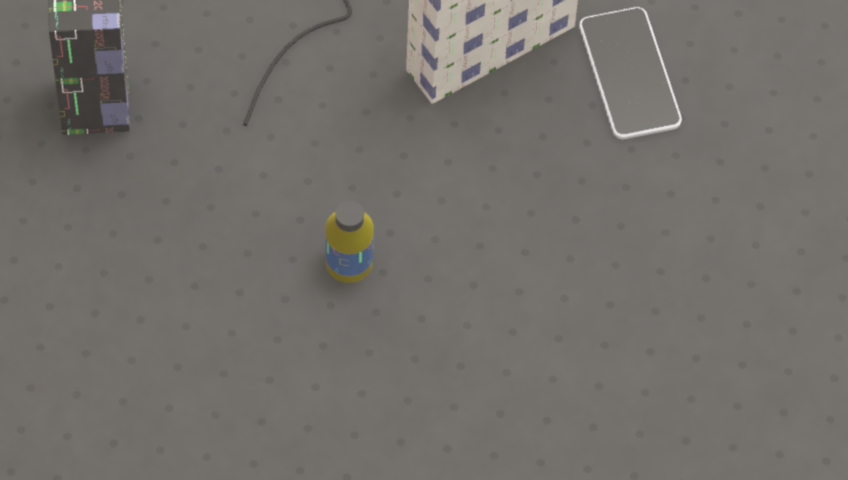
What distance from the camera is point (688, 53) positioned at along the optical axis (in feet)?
12.041

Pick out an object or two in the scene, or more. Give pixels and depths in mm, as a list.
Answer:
- box (89, 65): 3479 mm
- bottle (349, 243): 3451 mm

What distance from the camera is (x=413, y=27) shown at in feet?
11.673

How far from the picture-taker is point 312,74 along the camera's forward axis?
3.644 m

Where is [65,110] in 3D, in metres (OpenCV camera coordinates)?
(-0.384, -0.139, 3.554)

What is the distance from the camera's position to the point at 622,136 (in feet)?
11.834

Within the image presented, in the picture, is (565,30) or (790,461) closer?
(790,461)

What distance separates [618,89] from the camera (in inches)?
143.11

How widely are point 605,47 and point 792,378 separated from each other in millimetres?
444

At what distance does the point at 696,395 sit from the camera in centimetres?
346.3

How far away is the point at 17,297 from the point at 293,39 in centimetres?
43.2

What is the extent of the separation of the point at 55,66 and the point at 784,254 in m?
0.800

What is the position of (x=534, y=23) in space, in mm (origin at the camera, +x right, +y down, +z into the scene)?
(121, -236, 3619)

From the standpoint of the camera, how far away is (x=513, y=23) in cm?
359.0

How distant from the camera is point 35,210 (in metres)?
3.550

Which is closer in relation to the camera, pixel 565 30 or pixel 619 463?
pixel 619 463

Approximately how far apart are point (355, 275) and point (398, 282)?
0.048 metres
